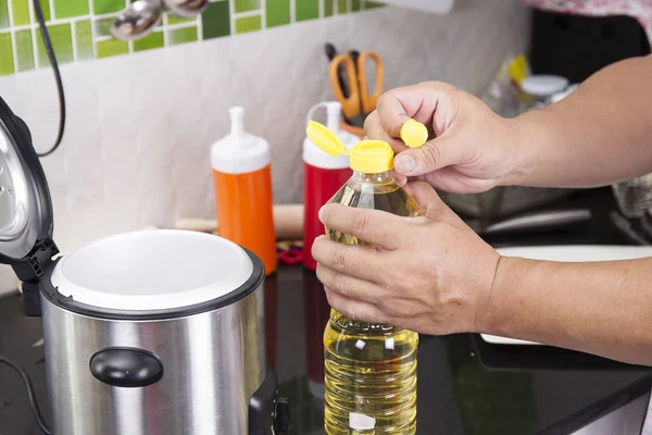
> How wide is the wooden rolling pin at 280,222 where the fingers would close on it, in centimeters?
About 4.0 cm.
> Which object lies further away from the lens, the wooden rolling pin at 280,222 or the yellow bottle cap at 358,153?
The wooden rolling pin is further.
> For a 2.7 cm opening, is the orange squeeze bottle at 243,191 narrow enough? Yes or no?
no
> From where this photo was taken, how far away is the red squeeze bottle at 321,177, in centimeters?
Depth: 146.9 cm.
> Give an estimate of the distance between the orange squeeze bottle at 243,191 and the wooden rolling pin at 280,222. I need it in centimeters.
12.9 cm or so.
